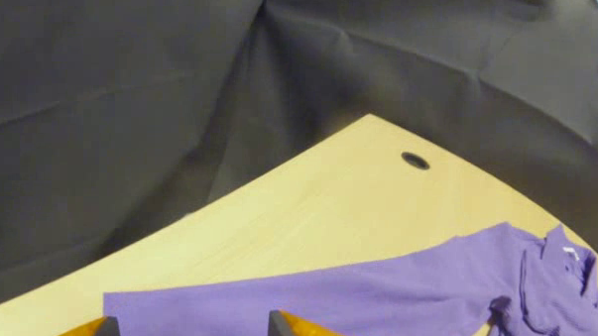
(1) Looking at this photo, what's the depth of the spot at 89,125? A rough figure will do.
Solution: approx. 0.62 m
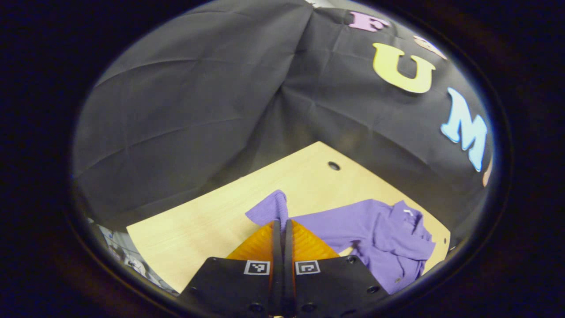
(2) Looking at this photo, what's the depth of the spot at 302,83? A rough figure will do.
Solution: approx. 0.75 m
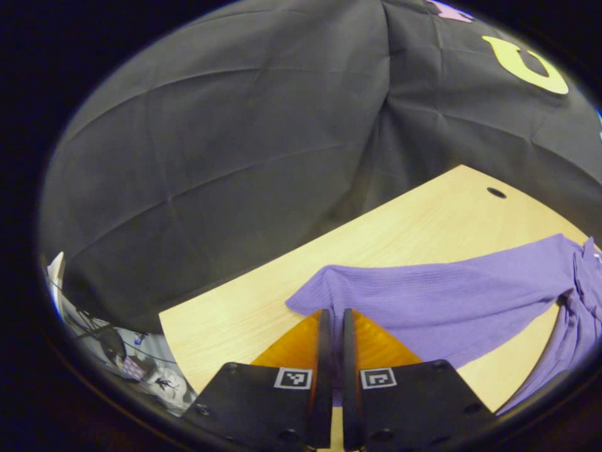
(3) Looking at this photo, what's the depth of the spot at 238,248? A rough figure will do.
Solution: approx. 0.78 m
